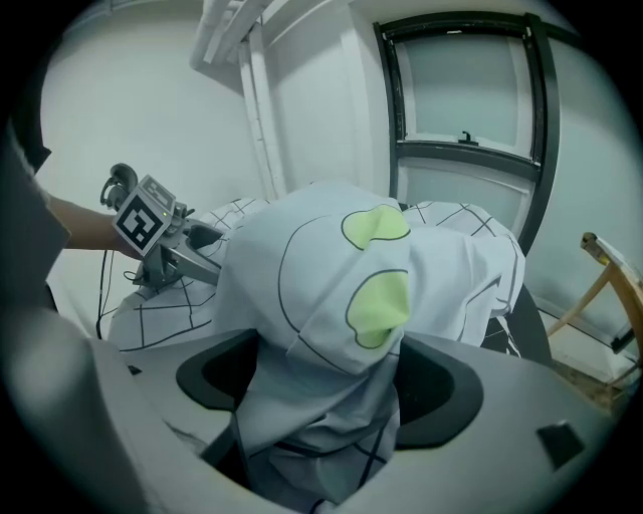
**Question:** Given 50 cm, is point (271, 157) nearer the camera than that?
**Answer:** no

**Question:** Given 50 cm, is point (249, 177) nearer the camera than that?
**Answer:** no

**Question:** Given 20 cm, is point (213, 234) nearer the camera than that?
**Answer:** no

